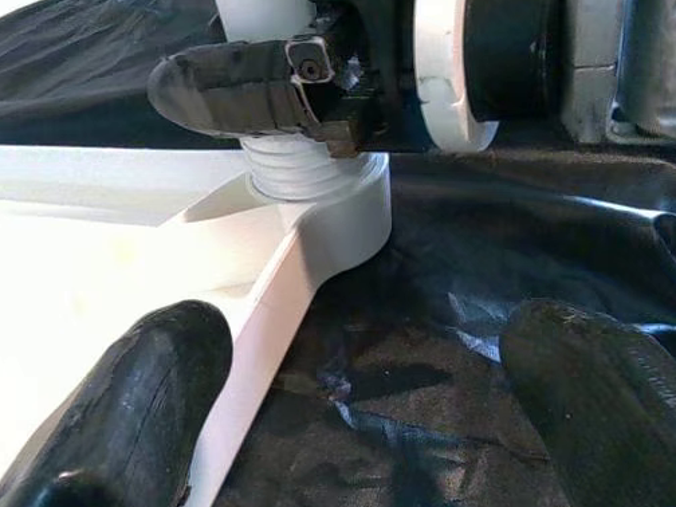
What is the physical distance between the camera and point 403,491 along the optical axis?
147 mm

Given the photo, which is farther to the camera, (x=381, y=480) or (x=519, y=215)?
(x=519, y=215)

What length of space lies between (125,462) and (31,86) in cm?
50.8

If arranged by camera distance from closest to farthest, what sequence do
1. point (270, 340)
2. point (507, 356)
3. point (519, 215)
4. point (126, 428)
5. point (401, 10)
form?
point (126, 428)
point (507, 356)
point (401, 10)
point (270, 340)
point (519, 215)

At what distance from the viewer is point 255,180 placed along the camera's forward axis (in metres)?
0.206

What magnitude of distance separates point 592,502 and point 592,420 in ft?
0.036

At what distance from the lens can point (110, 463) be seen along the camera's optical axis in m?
0.059

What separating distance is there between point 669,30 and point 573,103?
0.030 metres

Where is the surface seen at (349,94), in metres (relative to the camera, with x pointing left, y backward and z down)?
(-0.003, -0.148, -0.043)

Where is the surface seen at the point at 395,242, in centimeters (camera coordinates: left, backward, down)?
(-2.4, -23.1, -0.5)

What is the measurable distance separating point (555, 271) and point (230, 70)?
135 mm

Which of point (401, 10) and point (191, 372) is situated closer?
point (191, 372)

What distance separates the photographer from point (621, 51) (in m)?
0.108

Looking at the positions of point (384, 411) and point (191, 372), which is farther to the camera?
point (384, 411)

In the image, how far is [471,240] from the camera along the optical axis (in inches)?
8.77

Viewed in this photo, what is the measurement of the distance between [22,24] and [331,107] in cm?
64.7

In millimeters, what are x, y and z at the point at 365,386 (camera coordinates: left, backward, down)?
(-9, -176, 44)

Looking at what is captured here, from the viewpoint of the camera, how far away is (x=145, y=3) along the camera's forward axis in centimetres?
60.3

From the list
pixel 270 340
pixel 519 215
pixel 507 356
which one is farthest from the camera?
pixel 519 215

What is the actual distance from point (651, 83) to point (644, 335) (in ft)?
0.179

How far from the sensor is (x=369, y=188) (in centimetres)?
20.4

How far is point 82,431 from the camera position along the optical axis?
0.198ft

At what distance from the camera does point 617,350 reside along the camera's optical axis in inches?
2.96
